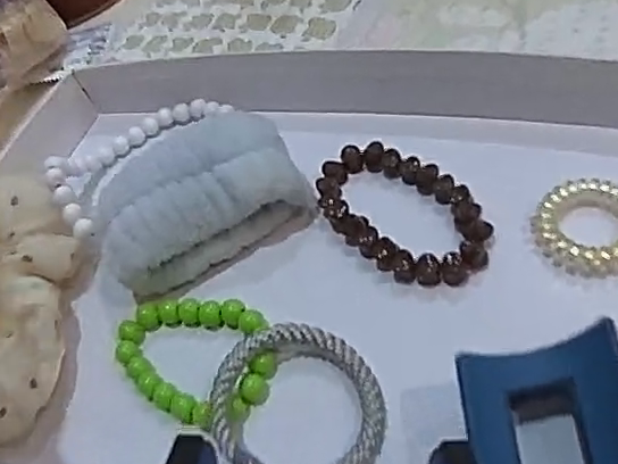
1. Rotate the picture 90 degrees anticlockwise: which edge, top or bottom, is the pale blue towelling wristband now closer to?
Bottom
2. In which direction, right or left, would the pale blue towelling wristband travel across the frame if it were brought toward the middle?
Right
